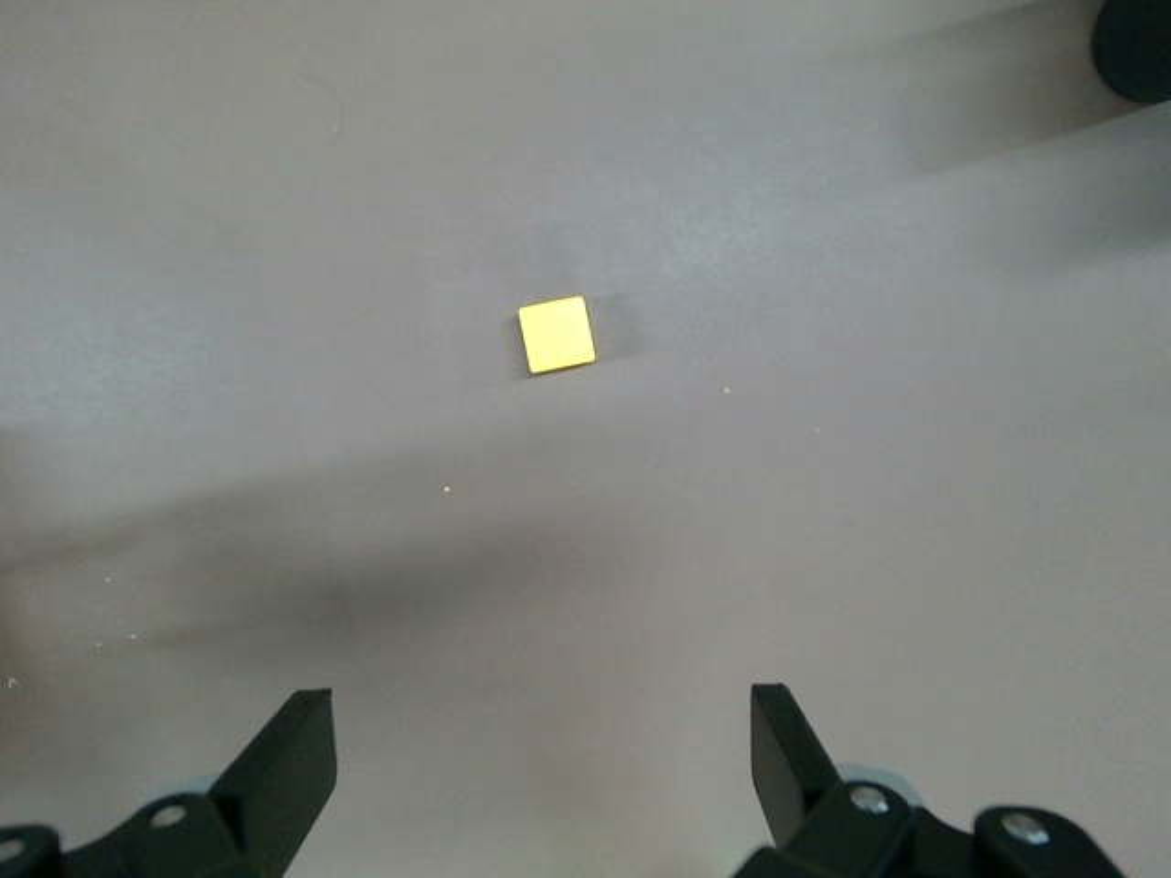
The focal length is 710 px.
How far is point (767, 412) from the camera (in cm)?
58.2
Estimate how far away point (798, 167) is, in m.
0.551
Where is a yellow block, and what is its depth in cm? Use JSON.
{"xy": [555, 328], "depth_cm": 52.7}
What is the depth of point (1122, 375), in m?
0.571
